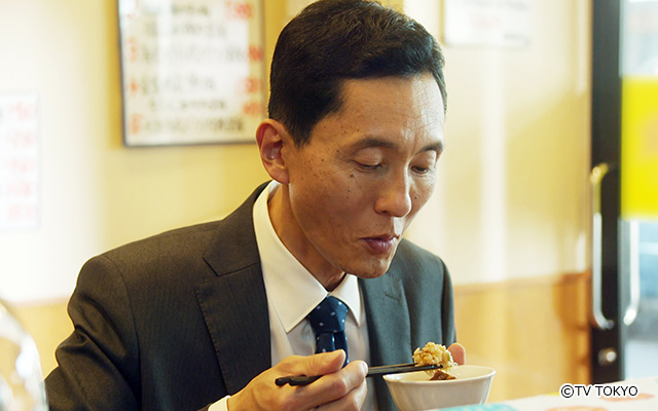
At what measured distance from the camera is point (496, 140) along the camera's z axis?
323 cm

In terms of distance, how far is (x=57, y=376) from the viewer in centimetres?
134

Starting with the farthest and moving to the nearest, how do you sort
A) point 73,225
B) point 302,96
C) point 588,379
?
point 588,379, point 73,225, point 302,96

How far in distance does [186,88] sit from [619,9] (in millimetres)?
1912

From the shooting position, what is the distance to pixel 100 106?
117 inches

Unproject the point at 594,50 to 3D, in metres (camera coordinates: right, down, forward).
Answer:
(1.21, -0.70, 3.38)

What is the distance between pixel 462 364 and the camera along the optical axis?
1324 mm

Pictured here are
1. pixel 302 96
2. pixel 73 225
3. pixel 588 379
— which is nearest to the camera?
pixel 302 96

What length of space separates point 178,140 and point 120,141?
0.24m

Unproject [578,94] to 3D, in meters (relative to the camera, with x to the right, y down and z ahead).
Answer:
(1.14, -0.51, 3.41)

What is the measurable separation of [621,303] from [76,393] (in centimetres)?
269

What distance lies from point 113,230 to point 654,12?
2.43 metres

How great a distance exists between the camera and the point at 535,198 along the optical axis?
3.34m

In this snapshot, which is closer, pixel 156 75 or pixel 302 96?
pixel 302 96

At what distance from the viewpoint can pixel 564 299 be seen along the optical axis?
3.45 m

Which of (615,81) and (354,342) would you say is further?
(615,81)

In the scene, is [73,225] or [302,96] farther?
[73,225]

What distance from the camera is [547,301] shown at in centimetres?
341

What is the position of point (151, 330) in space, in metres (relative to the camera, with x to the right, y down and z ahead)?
(-0.34, 0.24, 1.43)

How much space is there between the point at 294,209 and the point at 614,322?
7.97ft

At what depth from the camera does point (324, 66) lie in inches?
52.2

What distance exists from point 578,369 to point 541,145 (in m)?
1.08

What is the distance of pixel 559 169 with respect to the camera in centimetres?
340
